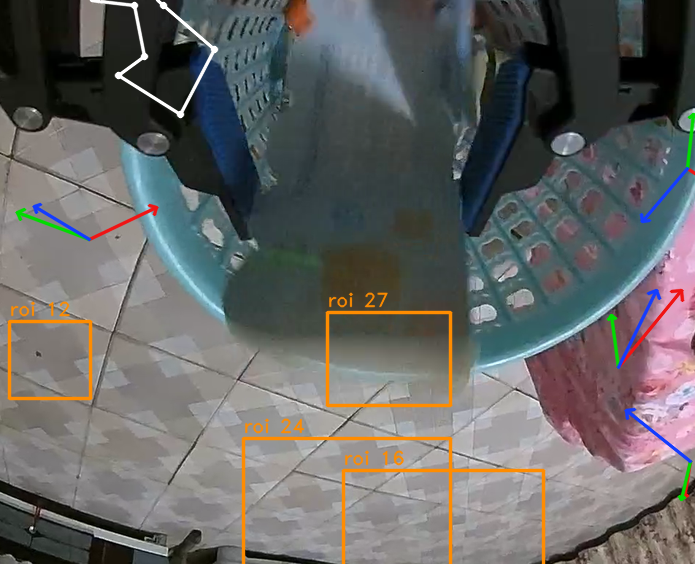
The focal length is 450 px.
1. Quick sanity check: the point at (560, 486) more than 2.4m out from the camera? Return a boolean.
False
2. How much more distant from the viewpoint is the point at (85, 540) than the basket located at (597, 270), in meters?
Approximately 1.100m
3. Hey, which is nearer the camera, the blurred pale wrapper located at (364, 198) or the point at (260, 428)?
The blurred pale wrapper located at (364, 198)
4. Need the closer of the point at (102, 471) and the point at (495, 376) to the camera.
The point at (495, 376)
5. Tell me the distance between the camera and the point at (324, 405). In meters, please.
Approximately 1.035m
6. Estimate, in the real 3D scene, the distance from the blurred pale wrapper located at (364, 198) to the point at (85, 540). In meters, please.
Approximately 1.856m
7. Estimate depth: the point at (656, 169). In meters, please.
Approximately 0.176m
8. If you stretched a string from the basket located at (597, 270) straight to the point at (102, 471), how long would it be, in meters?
Approximately 1.463m
